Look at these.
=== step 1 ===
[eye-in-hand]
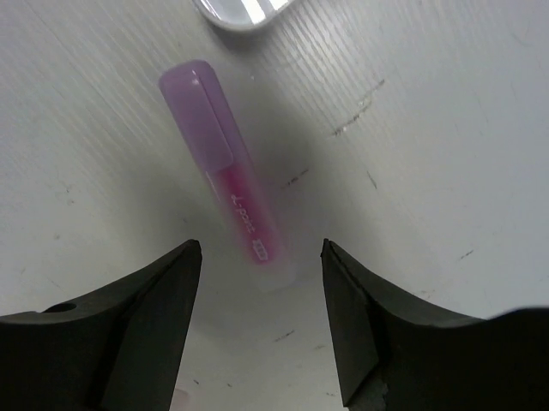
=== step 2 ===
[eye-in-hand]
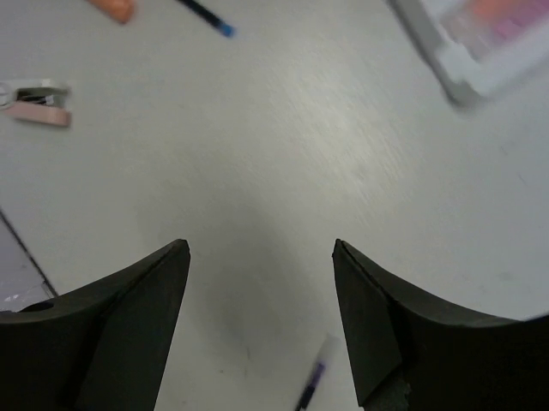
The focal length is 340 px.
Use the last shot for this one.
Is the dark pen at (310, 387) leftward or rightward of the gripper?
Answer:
Right.
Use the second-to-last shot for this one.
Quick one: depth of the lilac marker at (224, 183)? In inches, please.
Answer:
6.3 in.
